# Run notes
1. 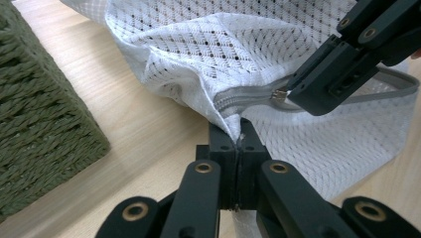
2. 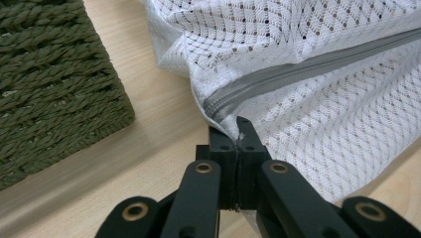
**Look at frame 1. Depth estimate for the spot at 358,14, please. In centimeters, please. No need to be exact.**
11

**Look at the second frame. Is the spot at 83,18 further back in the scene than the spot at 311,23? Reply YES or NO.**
NO.

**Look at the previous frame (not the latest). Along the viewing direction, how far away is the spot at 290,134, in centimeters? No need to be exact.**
17

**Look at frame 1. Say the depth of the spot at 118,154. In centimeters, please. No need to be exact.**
19

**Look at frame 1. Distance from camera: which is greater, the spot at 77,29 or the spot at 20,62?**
spot at 77,29

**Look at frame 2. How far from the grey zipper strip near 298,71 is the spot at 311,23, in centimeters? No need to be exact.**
3

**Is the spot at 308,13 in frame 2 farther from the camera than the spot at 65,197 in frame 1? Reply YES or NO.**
NO.

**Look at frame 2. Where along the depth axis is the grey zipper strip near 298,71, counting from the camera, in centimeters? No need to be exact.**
15

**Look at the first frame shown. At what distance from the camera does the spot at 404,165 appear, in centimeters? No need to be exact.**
18

